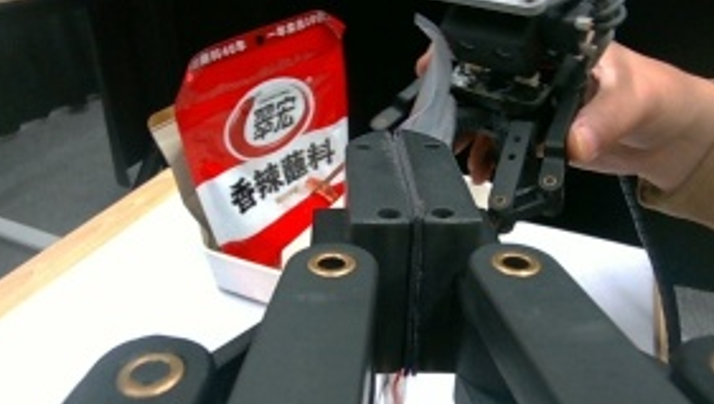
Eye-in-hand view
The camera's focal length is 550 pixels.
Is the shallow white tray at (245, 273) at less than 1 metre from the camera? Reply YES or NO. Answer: YES
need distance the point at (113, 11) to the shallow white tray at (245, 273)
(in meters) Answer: 1.193 metres
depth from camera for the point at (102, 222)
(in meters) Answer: 0.609 metres
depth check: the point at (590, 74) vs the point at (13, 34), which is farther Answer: the point at (13, 34)
